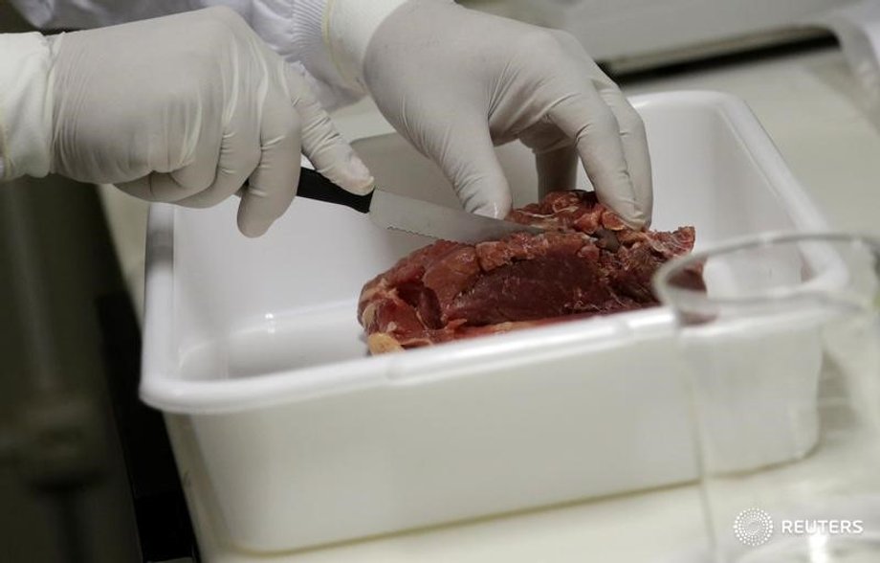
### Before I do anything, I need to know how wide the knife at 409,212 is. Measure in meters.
0.02 metres.

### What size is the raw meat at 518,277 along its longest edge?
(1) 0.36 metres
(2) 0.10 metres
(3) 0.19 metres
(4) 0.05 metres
3

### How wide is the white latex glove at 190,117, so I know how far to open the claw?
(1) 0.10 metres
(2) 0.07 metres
1

